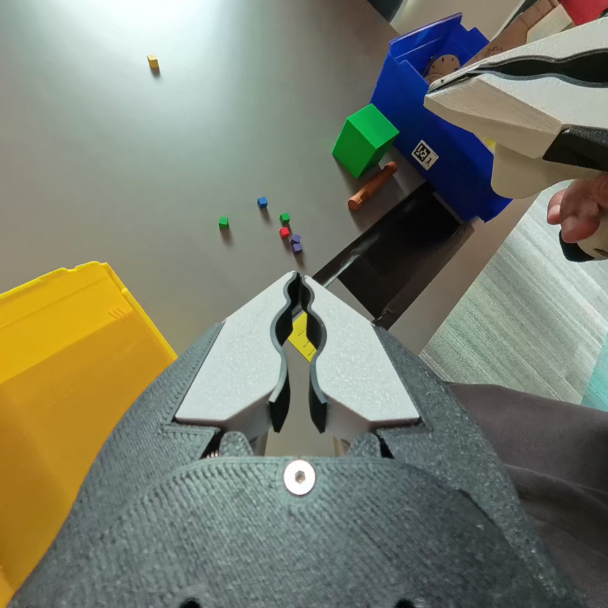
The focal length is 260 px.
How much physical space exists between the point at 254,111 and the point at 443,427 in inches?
18.88

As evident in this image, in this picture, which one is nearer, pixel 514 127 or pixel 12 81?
pixel 514 127

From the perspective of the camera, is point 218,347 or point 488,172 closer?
point 218,347

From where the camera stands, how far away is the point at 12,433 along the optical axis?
8.90 inches

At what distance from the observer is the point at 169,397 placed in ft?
0.228

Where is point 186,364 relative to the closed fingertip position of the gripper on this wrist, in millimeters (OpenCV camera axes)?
(-36, 33, -73)

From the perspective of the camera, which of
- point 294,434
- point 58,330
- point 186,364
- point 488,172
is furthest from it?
point 488,172

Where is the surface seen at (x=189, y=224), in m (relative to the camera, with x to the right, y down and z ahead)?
(-0.144, -0.100, 0.321)

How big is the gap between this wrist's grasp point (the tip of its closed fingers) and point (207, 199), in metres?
0.256

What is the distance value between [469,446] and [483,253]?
48.5cm

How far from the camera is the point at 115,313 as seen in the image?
257mm

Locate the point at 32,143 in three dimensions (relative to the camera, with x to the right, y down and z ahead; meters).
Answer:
(-0.315, -0.186, 0.296)

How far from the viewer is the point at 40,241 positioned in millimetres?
272

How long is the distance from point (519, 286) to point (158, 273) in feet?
6.194

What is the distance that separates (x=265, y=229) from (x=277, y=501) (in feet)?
1.095

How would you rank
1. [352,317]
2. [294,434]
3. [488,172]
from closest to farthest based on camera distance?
[352,317] < [294,434] < [488,172]

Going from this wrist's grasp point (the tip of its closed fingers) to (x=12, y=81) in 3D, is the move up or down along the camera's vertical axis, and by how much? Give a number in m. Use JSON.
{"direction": "up", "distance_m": 0.255}

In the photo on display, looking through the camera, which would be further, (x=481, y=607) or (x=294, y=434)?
(x=294, y=434)

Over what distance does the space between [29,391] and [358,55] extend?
720 millimetres

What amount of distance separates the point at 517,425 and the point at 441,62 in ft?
1.905

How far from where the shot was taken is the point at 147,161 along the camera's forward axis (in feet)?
1.074

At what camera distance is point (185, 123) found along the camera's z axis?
0.356m

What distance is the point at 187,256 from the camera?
31.0cm

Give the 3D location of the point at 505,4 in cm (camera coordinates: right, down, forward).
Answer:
(98.9, -146.8, 125.0)

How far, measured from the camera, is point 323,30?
1.602 ft

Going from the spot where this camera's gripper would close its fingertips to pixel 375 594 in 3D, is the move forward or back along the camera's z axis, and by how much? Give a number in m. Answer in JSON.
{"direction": "back", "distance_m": 0.115}

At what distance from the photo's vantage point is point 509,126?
111mm
